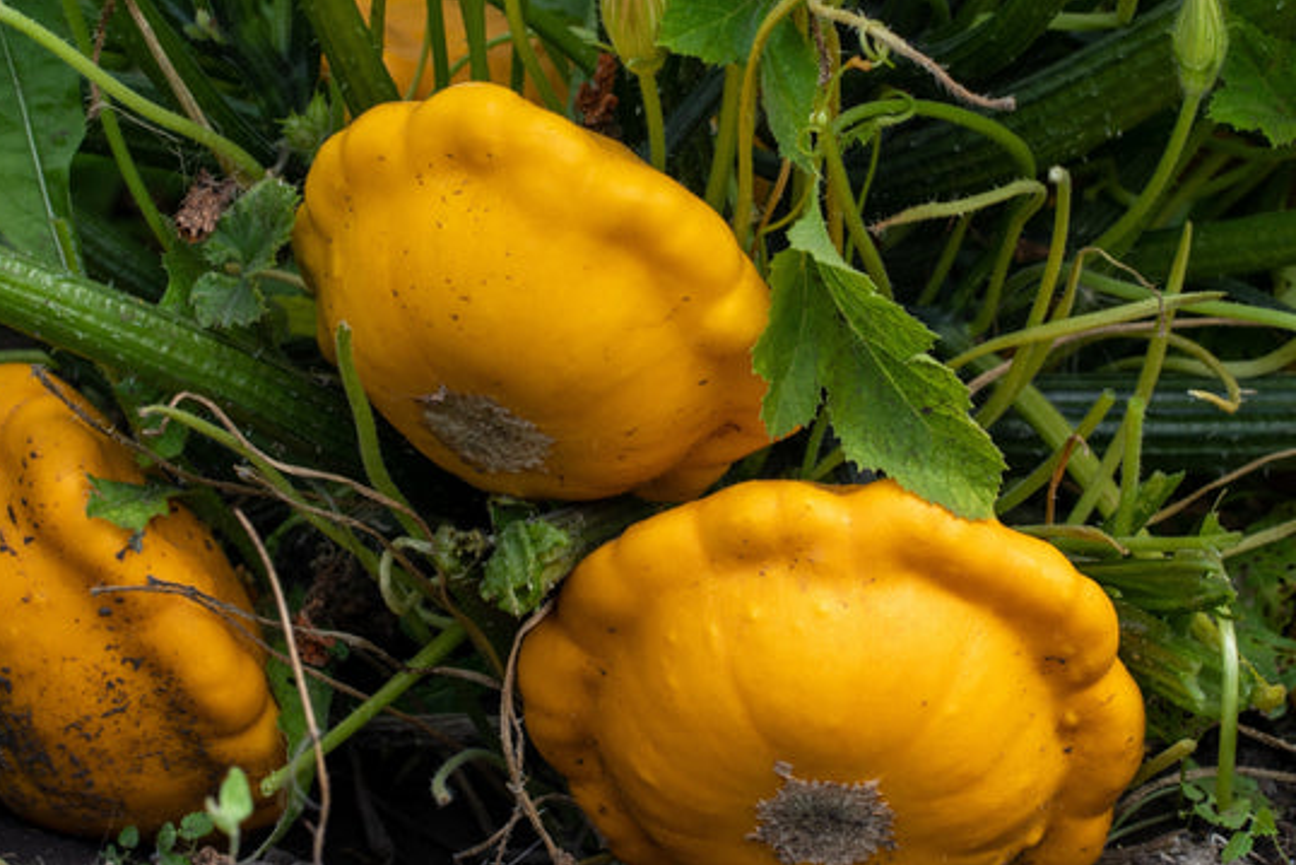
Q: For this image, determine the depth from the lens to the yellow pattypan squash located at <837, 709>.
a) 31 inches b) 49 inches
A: a
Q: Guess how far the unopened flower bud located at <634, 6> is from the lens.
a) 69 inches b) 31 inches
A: b
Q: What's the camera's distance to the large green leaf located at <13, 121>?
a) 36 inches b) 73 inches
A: a
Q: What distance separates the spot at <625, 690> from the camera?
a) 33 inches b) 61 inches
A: a
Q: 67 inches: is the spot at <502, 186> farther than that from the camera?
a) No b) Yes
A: a
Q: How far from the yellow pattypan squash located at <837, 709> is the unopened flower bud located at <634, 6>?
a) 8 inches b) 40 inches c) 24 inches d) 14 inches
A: a
